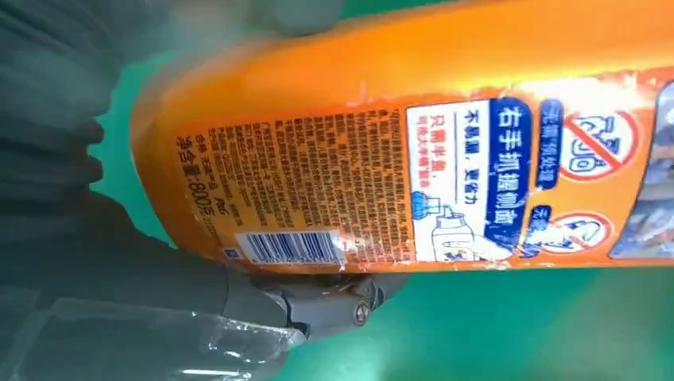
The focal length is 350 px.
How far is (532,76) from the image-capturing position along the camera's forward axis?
0.07 m

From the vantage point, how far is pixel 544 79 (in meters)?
0.07

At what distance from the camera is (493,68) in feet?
0.23

